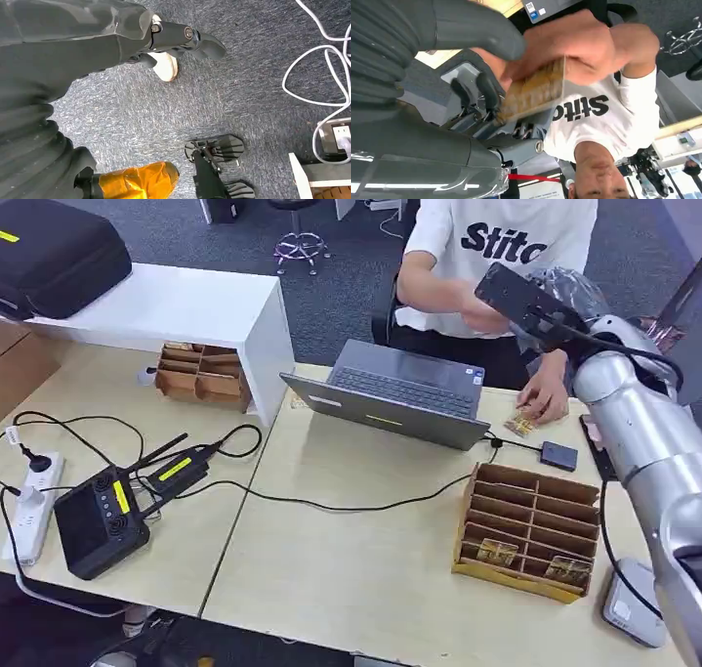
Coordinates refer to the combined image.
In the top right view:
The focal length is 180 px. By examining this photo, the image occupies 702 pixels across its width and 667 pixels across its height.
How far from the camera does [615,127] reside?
61.9cm

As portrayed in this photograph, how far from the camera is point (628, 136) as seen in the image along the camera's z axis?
610 millimetres

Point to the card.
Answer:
(532, 91)
